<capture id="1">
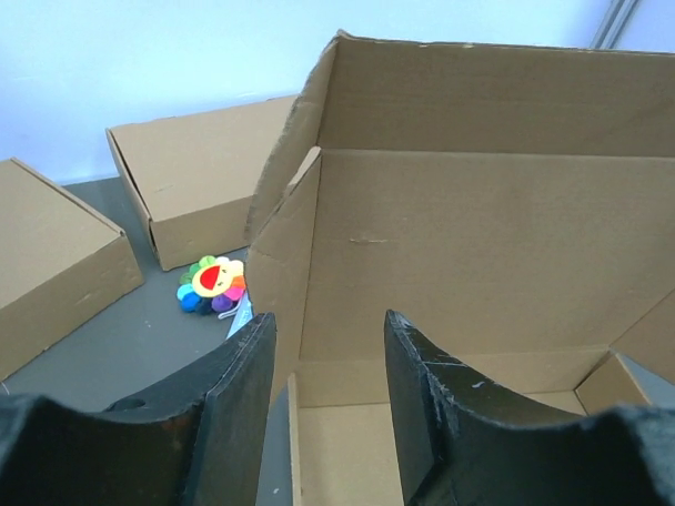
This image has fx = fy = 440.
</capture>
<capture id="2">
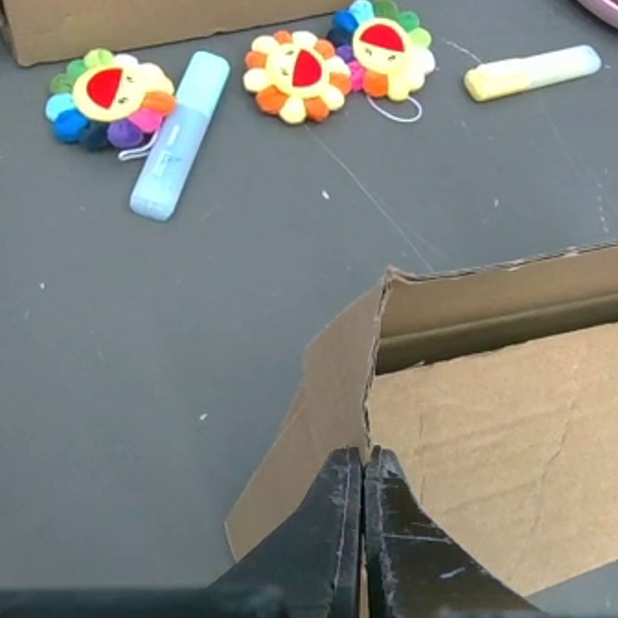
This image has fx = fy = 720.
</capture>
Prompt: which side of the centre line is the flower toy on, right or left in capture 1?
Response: left

